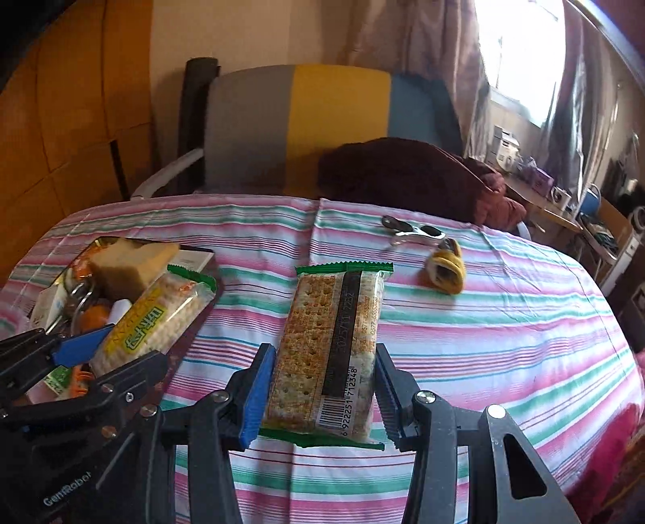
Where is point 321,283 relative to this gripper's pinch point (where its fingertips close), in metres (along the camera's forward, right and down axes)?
(0.009, -0.001, -0.036)

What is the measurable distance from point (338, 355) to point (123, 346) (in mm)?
122

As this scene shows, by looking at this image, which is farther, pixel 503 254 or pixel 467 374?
pixel 503 254

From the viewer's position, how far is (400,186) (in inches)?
25.30

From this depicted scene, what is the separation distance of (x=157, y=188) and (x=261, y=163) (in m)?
0.430

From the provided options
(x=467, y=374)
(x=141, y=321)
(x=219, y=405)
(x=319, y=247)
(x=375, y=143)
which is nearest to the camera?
(x=219, y=405)

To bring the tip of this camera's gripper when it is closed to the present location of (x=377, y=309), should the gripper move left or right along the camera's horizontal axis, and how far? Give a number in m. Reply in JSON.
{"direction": "right", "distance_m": 0.027}

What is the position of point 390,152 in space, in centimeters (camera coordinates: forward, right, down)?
(64.9, 20.6, -38.7)

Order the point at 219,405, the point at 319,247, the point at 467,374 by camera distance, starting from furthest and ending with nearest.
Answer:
the point at 319,247
the point at 467,374
the point at 219,405

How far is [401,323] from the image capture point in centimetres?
26.7

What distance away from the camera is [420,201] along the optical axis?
610 mm

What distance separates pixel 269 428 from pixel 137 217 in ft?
1.772

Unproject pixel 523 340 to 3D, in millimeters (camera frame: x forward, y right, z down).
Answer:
(255, 284, 81)

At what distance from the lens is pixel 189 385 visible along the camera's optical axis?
0.191 meters

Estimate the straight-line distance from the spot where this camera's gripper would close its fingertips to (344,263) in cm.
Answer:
5.2

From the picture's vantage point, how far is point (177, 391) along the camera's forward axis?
0.605 feet

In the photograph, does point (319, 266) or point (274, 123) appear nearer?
point (319, 266)

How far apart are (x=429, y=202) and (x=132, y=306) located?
66.1cm

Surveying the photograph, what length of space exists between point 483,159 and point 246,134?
100.6cm

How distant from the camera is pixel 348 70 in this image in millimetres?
688

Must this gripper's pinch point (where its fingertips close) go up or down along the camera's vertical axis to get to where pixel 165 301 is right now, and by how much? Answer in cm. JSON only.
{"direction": "up", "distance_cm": 2.5}

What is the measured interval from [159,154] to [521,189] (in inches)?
75.62

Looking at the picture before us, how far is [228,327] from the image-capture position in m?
0.244

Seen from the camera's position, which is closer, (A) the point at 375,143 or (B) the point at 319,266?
(B) the point at 319,266

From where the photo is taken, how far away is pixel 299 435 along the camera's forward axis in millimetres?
88

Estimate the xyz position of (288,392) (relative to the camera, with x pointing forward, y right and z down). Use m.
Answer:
(0.099, -0.014, 0.047)

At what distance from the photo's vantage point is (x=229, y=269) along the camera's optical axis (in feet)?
1.001
